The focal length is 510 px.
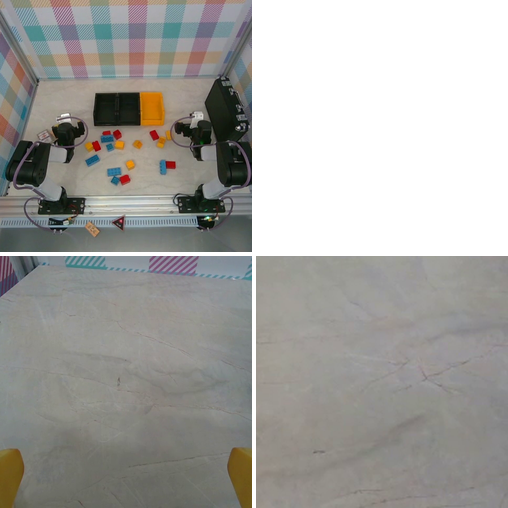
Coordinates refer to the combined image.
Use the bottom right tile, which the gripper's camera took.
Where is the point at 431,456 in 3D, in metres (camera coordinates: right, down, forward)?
(0.019, 0.029, 0.197)

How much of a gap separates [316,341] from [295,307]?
1.19 inches

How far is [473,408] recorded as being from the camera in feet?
0.70

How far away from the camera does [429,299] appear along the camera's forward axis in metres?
0.27

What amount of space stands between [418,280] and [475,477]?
12.8 centimetres

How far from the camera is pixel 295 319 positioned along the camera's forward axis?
0.857 ft

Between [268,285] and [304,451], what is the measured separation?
11.9 cm

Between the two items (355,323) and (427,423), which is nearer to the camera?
(427,423)

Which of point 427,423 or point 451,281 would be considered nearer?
point 427,423

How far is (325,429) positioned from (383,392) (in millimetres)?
31

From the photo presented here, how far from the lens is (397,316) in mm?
259

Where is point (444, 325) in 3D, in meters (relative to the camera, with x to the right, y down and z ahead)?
(0.030, -0.026, 0.252)

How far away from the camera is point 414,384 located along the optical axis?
225mm

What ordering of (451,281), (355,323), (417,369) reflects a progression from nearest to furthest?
(417,369), (355,323), (451,281)

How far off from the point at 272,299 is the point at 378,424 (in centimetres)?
10.5

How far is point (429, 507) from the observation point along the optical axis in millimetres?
181

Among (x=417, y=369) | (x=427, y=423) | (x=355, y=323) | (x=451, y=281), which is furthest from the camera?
(x=451, y=281)

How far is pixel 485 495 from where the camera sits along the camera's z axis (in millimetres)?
184

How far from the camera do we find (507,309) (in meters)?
0.26

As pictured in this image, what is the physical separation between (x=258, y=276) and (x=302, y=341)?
65 millimetres

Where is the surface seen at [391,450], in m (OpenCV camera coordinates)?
(0.003, 0.027, 0.200)

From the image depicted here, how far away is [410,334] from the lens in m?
0.25
